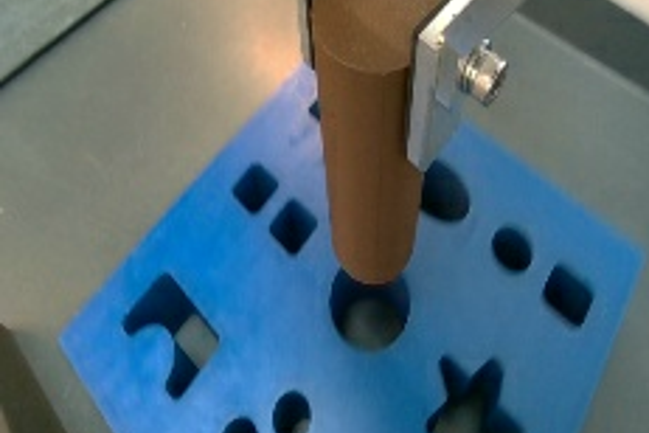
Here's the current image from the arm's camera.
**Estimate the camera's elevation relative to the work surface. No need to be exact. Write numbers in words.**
Twenty-seven centimetres.

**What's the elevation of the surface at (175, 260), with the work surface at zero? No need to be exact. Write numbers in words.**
Five centimetres.

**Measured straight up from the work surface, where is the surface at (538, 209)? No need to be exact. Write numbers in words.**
Five centimetres.

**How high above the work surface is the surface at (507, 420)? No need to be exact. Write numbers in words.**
Four centimetres.

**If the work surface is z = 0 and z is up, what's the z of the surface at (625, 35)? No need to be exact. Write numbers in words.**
Three centimetres.

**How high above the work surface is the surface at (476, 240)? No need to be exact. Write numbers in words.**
Five centimetres.

